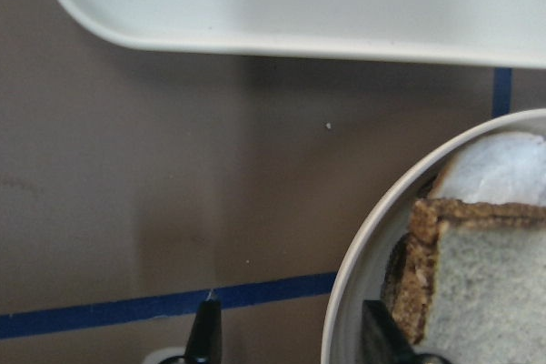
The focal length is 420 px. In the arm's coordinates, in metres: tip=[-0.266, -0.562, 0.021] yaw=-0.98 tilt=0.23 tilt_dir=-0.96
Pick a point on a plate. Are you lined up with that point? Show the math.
Plate: at (361, 274)
Spot straight below the gripper: (274, 300)
Gap right in the picture ≈ 0.032 m
Gap up in the picture ≈ 0.015 m
Picture right, in the arm's axes = (cos(yaw), sin(yaw)) = (cos(-0.98), sin(-0.98)) = (0.557, -0.830)
Picture up, in the arm's axes = (-sin(yaw), cos(yaw)) = (0.830, 0.557)
Move = gap right × picture right + gap up × picture up = 0.032 × (0.557, -0.830) + 0.015 × (0.830, 0.557) = (0.030, -0.018) m
Target = tip + move = (-0.266, -0.562) + (0.030, -0.018) = (-0.236, -0.580) m
Distance to move = √(0.030² + (-0.018)²) = 0.035 m
Lined up (within 0.02 m)? 0.035 ≥ 0.02, so no
